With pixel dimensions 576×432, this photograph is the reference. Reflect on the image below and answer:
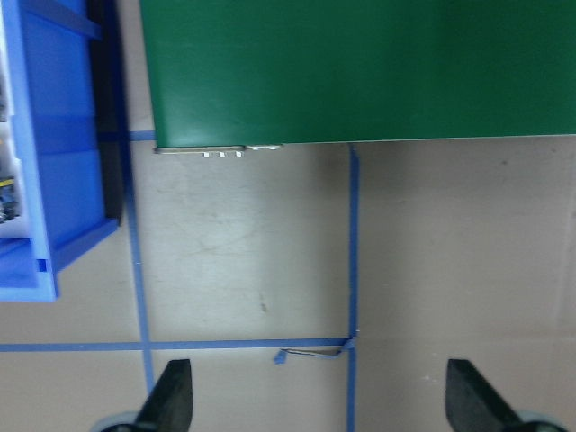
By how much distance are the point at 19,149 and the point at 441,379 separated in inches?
19.80

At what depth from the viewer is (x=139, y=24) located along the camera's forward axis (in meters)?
0.414

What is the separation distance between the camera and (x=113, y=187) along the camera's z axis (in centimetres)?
45.0

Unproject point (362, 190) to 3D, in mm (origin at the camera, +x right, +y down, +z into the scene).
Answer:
(77, -27, 457)

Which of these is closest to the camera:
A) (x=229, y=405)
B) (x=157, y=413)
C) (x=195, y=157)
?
(x=157, y=413)

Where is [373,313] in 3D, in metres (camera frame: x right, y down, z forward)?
(0.096, 0.116, 0.490)

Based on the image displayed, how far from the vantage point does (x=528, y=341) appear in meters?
0.501

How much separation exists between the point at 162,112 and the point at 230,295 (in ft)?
0.728

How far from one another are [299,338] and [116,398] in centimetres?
23.7

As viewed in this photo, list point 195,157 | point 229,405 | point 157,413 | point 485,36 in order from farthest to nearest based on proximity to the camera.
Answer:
point 229,405 → point 195,157 → point 485,36 → point 157,413

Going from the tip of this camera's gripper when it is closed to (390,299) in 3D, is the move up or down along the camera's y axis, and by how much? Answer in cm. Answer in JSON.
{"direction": "down", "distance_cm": 4.0}

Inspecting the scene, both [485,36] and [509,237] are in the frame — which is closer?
[485,36]

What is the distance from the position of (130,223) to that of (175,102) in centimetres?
16.6

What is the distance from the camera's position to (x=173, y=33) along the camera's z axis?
34.8 centimetres

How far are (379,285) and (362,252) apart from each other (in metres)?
0.046

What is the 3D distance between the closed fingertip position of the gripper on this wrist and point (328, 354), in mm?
358

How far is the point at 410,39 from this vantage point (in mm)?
355

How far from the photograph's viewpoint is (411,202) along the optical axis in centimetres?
46.0

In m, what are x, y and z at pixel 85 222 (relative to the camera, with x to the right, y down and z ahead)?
(-0.199, 0.007, 0.401)

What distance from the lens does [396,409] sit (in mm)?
519

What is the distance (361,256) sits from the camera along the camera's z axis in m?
0.474

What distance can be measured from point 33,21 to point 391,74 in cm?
28.5

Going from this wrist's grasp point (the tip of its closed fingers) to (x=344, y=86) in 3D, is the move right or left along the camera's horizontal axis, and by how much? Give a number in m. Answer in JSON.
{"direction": "right", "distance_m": 0.034}

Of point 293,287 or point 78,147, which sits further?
point 293,287

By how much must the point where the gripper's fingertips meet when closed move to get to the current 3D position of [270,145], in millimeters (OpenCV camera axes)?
(-31, -121, 213)

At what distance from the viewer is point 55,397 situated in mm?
507

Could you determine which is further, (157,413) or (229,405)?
(229,405)
